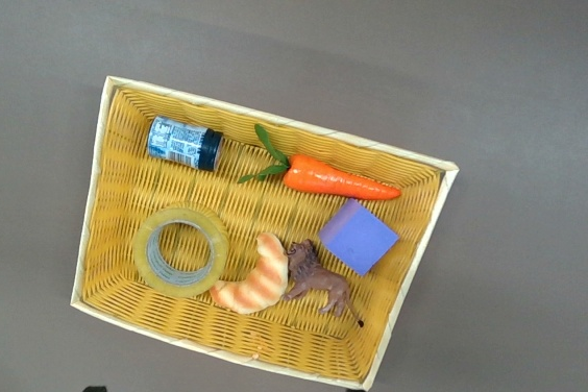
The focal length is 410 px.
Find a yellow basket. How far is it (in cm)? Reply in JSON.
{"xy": [290, 339], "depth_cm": 53.0}
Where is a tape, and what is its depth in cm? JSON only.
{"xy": [172, 282], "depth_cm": 50.4}
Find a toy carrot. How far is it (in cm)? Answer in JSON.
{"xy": [309, 174], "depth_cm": 46.6}
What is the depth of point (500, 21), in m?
0.449
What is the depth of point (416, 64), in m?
0.464
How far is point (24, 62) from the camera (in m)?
0.489
